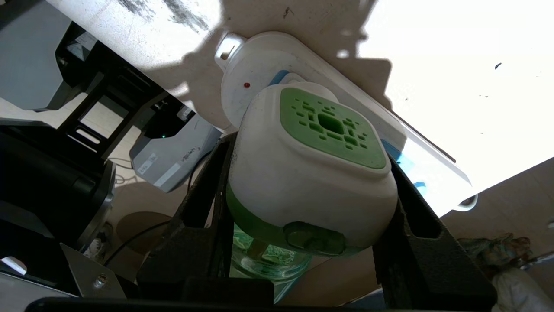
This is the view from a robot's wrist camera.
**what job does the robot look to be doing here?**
It seems to be plugging a white and green device into a power strip, or unplugging it.

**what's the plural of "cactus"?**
Cacti or cactuses

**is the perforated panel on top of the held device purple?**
No, the perforated panel is green.

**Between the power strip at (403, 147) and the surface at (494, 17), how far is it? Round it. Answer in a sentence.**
The distance from the surface at (494, 17) to the power strip at (403, 147) is 8 centimetres.

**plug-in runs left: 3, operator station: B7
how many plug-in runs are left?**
3 runs

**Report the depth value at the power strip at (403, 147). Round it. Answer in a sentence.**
The camera is separated from the power strip at (403, 147) by 18 centimetres.

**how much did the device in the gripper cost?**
Can't tell from a photo.

